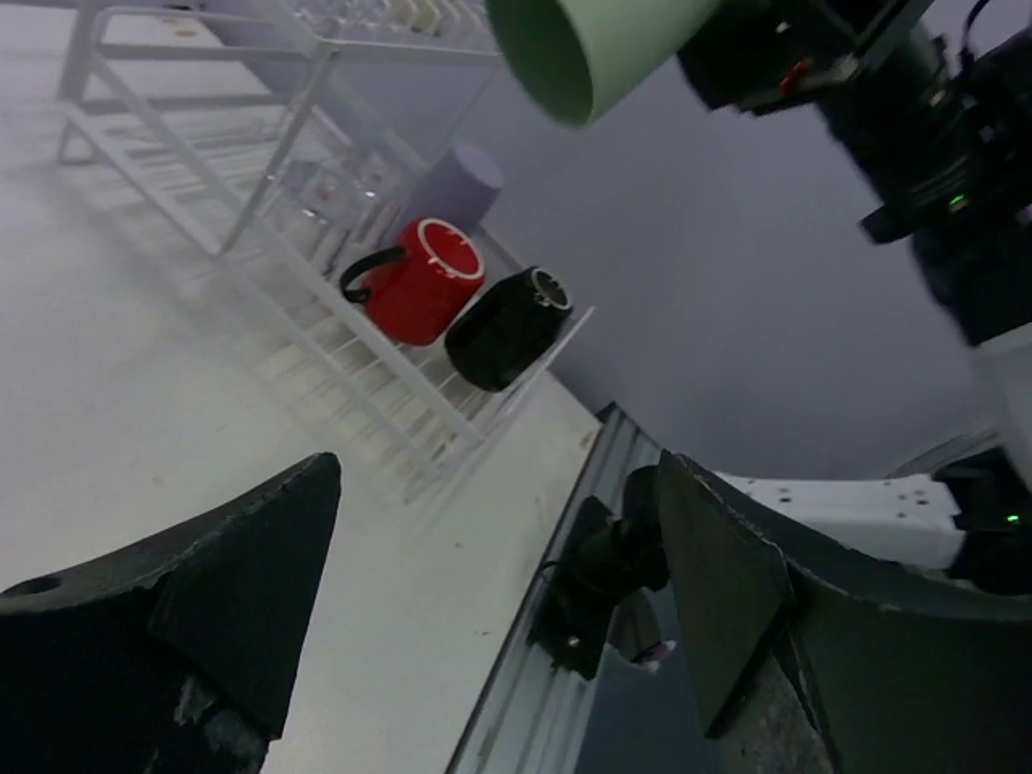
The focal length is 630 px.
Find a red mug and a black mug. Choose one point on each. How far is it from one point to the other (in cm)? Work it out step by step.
Red mug: pixel (421, 281), depth: about 53.4 cm
Black mug: pixel (513, 323), depth: about 56.8 cm
Offset across the image: about 8.4 cm
Depth offset = 56.8 - 53.4 = 3.4 cm
Straight-line distance = sqrt(offset across the image^2 + depth offset^2) = sqrt(8.4^2 + 3.4^2) = 9.1 cm
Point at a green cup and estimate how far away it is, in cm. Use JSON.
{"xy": [565, 55], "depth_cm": 29.4}
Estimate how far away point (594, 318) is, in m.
0.810
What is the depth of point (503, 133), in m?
0.743
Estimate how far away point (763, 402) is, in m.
0.789
